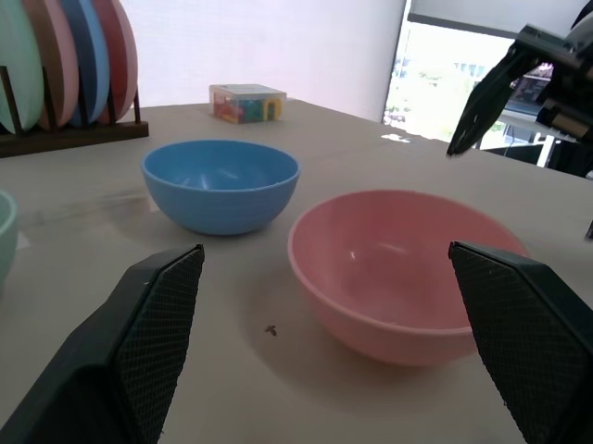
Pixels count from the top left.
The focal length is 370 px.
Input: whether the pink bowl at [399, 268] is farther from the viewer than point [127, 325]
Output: yes
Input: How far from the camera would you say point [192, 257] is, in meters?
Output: 0.094m
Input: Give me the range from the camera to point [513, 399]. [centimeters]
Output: 7.4cm
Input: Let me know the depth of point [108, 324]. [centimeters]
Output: 6.2cm
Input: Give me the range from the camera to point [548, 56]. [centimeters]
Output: 22.0cm
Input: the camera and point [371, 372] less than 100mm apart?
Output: no
